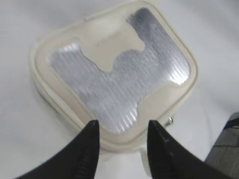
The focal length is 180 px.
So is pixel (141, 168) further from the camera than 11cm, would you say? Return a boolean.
True
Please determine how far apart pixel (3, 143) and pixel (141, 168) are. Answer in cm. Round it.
19cm.
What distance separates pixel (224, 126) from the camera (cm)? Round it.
35cm.
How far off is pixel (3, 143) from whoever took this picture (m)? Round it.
0.23m.
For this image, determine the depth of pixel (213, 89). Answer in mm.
373mm.
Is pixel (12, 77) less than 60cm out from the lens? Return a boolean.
True
